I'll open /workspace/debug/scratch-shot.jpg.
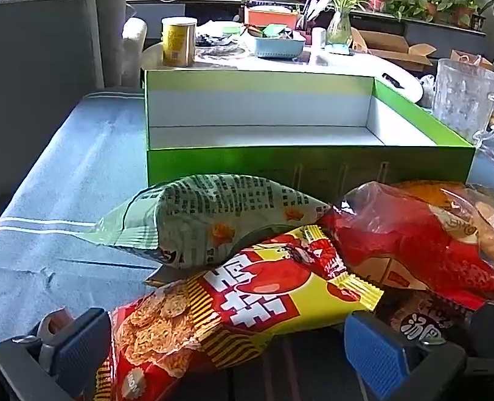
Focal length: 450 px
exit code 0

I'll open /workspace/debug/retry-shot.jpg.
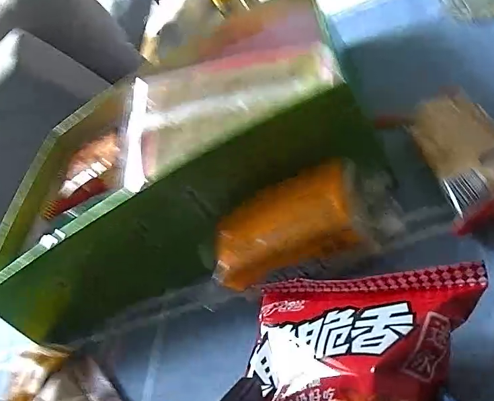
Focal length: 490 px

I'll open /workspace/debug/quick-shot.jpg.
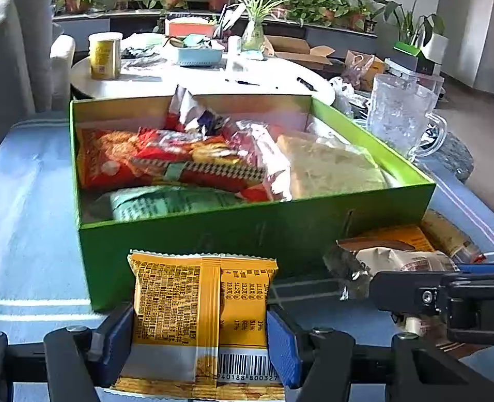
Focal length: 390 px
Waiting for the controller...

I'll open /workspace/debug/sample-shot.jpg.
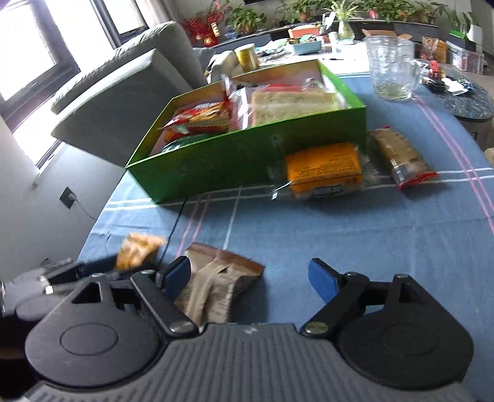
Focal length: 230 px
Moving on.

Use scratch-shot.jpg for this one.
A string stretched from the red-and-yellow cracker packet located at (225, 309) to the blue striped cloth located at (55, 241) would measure 180 mm.
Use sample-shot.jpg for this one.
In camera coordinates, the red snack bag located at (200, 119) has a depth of 252 mm.
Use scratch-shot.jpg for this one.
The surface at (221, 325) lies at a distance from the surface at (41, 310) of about 136 mm.
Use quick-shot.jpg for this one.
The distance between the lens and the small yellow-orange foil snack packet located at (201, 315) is 131 mm.
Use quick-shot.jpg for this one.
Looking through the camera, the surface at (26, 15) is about 481 mm away.
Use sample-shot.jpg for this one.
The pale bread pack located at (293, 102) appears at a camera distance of 232 mm.
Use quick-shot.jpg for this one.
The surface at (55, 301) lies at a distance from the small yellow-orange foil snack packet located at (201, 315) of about 146 mm.
